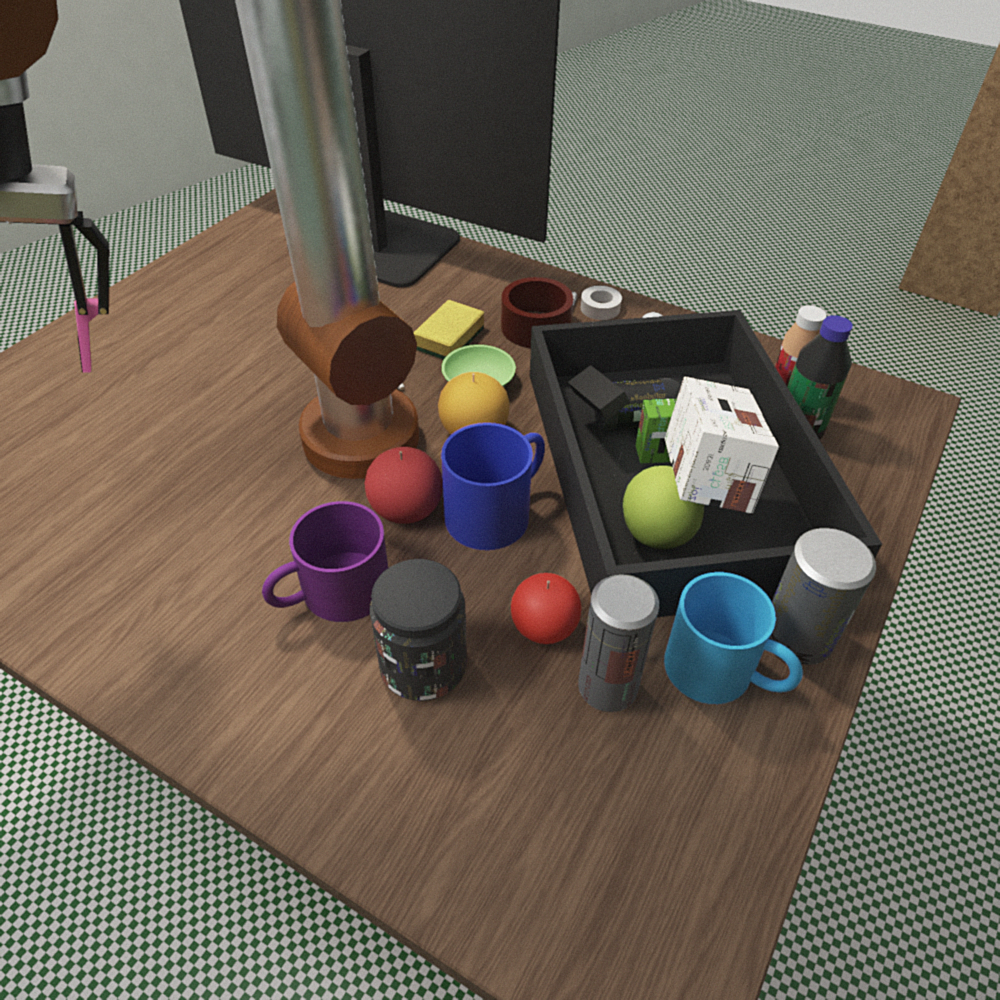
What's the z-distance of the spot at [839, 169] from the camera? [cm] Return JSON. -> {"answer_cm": 323.4}
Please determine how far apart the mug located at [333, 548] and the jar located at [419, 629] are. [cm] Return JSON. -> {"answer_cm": 21.3}
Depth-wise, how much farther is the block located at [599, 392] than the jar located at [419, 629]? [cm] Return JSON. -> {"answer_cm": 25.8}
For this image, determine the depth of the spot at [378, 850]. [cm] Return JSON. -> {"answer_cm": 65.4}
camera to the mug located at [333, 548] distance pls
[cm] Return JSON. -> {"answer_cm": 84.3}
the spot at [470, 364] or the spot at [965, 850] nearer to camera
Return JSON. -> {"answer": "spot at [470, 364]"}
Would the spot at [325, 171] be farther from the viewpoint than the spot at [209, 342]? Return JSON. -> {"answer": false}
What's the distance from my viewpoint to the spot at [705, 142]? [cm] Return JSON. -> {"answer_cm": 338.2}
